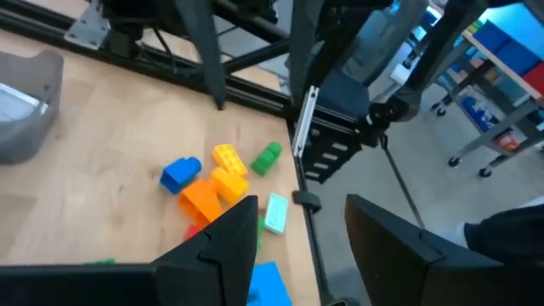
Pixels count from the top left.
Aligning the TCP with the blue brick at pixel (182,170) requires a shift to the left.
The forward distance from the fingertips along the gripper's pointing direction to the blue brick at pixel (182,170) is 26.3 cm.
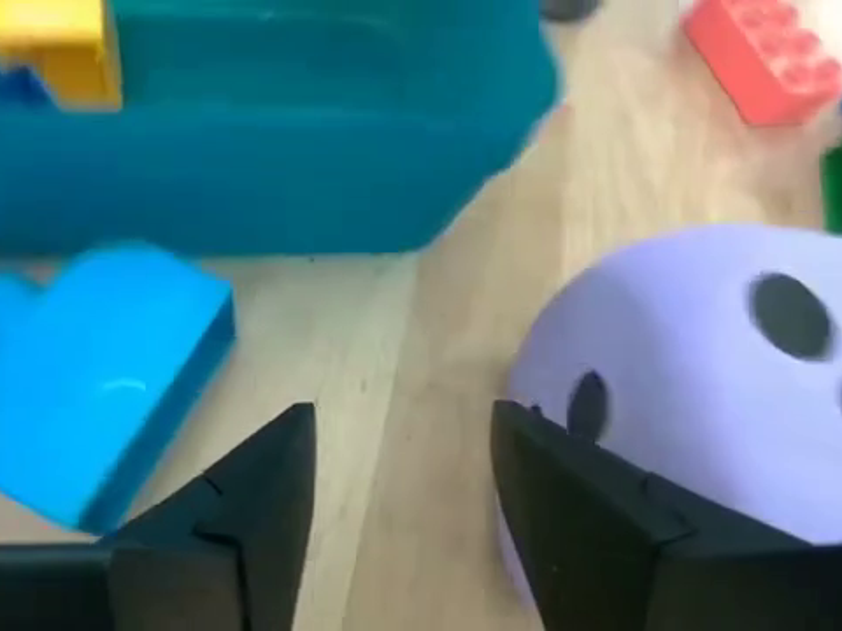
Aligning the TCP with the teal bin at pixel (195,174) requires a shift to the left.
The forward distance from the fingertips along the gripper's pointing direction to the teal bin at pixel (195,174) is 3.7 cm.
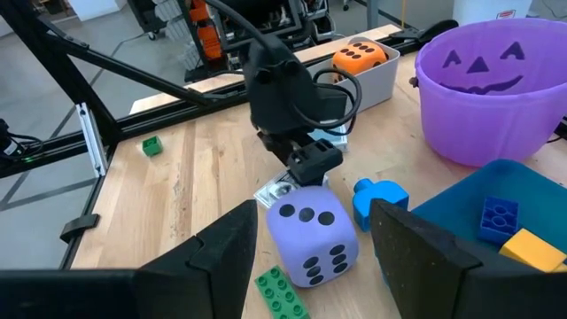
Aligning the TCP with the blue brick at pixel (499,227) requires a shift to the right.
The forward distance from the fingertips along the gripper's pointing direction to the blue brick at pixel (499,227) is 15.8 cm.
